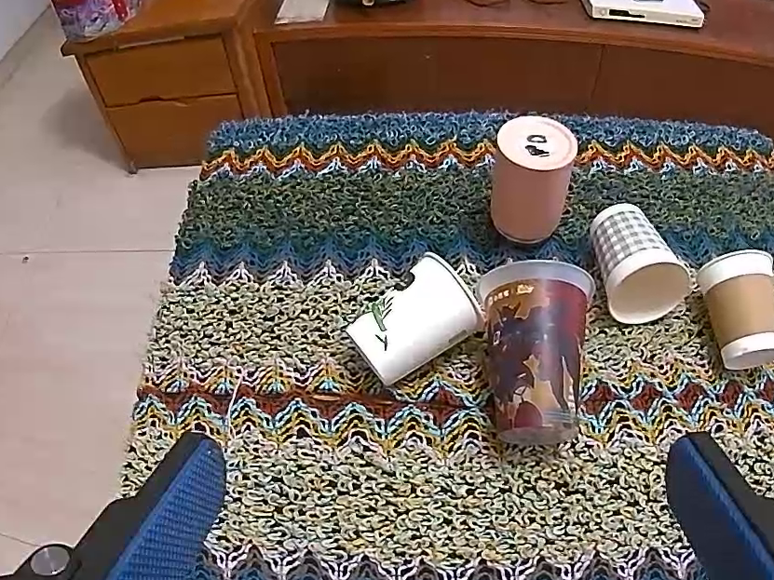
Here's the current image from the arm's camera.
* **checked cup (x, y):** <635, 263>
* **pink cup position in the image:** <531, 193>
* **the white cup @ <418, 318> longest visible dimension:** 9 centimetres.
